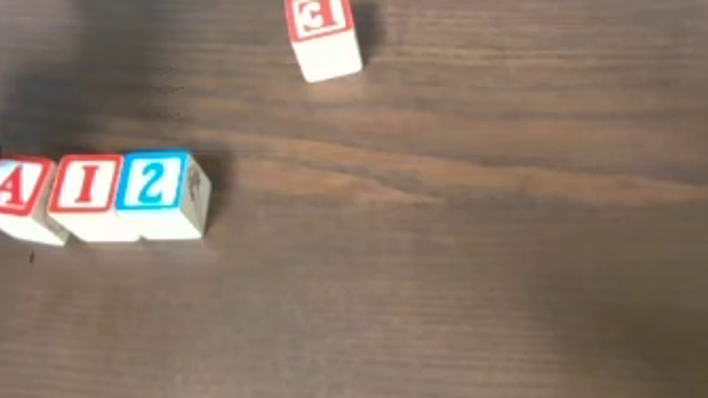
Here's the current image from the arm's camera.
Q1. With y pointing up, when moving the mouse from the pale block at pixel [164, 183] to the cube at pixel [321, 20], is the vertical offset negative or positive?
A1. Positive.

Q2. Trimming the picture strip by strip from its bottom, does the pale block at pixel [164, 183] survive longer than the cube at pixel [321, 20]?
A2. No.

Q3. Which arrow key, left or right, moves a cursor on this image from the pale block at pixel [164, 183] toward the cube at pixel [321, 20]?
A3. Right.

Q4. If the arm adds an item to the left end of the row formed by the pale block at pixel [164, 183] and the cube at pixel [321, 20], which one does it go next to, the pale block at pixel [164, 183] or the cube at pixel [321, 20]?
A4. The pale block.

